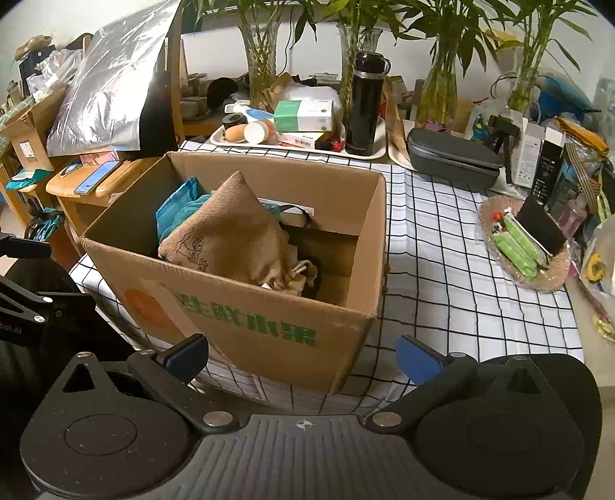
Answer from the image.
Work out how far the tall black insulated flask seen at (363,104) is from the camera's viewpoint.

0.520 m

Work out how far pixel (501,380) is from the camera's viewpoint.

0.064 m

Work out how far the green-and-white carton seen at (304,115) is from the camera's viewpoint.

0.576 m

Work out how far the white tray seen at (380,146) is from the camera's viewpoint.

0.628 m

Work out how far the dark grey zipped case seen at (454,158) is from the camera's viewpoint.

0.488 m

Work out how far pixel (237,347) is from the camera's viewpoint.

0.247 m

